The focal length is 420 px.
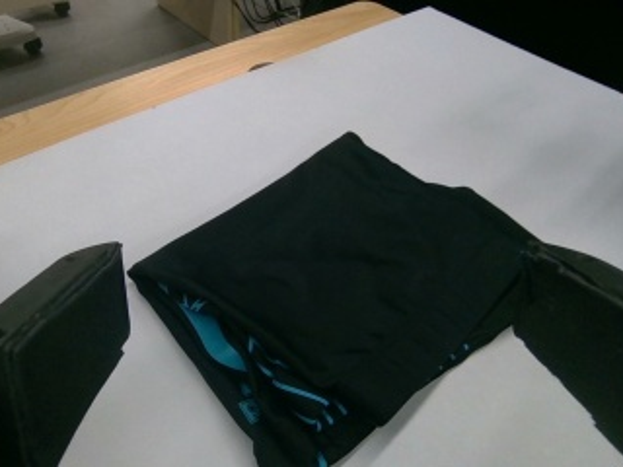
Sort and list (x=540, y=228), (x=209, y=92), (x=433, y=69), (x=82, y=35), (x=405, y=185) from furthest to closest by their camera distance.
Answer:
1. (x=82, y=35)
2. (x=433, y=69)
3. (x=209, y=92)
4. (x=540, y=228)
5. (x=405, y=185)

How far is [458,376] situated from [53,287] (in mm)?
221

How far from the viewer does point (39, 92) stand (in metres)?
1.368

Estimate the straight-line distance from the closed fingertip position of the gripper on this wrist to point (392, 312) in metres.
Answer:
0.128

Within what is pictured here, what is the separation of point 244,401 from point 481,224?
0.591ft

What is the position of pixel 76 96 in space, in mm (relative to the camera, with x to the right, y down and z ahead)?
(-235, -138, 403)

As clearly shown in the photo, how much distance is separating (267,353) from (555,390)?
15.9 centimetres

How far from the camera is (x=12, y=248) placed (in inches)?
10.12

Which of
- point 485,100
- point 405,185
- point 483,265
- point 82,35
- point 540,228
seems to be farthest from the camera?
point 82,35

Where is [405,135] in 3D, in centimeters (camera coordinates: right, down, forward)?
(8.1, -8.6, 37.8)

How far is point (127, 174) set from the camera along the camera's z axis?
311 mm

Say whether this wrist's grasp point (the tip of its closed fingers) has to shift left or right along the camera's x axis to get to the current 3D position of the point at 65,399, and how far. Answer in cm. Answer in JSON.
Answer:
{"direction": "left", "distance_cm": 4.1}

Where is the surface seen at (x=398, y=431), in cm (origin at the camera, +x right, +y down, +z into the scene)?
(4.3, 9.9, 21.5)

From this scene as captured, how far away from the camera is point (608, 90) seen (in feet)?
1.511

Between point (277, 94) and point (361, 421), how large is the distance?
0.303 m

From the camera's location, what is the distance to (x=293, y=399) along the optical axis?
19.5 centimetres

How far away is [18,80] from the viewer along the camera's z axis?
1.397 m

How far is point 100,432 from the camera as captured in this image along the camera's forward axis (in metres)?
0.195

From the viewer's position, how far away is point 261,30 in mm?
1774

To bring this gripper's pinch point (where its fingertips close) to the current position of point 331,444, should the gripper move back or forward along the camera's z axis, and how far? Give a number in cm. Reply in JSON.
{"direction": "forward", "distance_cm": 8.0}

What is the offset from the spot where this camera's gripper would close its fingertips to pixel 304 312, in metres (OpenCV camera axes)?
(-0.004, 0.034, 0.110)

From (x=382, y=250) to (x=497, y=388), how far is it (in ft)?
0.316

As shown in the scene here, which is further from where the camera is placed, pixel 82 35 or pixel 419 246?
pixel 82 35

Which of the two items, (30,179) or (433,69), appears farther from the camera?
(433,69)

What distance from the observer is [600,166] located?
1.232ft

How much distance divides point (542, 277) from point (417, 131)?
0.327 meters

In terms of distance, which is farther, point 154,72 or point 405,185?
point 154,72
